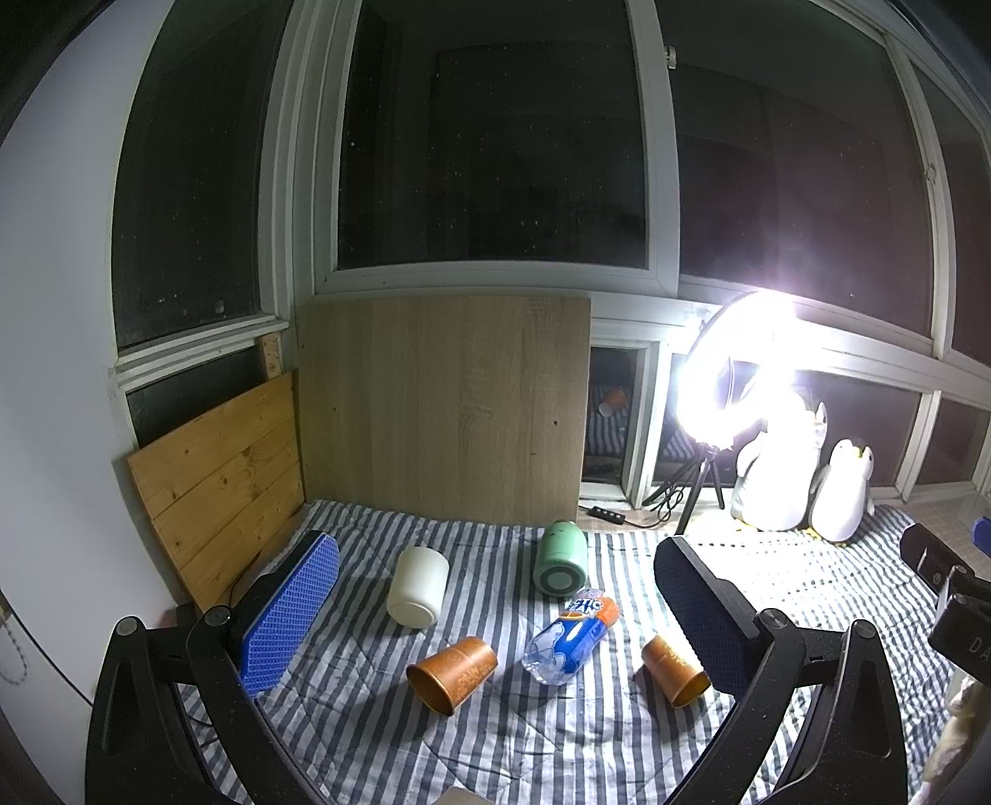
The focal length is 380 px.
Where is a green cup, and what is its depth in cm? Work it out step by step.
Position in the image: (562, 555)
Endpoints: (537, 553), (587, 563)
Span in the image = √((587 − 537)² + (563 − 553)²) = 51 px
Real span ≈ 7.1 cm
Distance from the camera = focal length × real span / span in the image = 380 × 7.1 / 51 = 52.9 cm
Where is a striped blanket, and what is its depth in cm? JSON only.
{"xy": [600, 739], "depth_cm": 29.5}
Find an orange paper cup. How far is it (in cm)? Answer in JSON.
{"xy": [445, 677], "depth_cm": 32.1}
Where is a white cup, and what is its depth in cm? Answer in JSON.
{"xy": [414, 602], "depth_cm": 43.2}
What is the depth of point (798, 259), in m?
0.541
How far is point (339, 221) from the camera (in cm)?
64.8
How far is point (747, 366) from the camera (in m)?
0.620
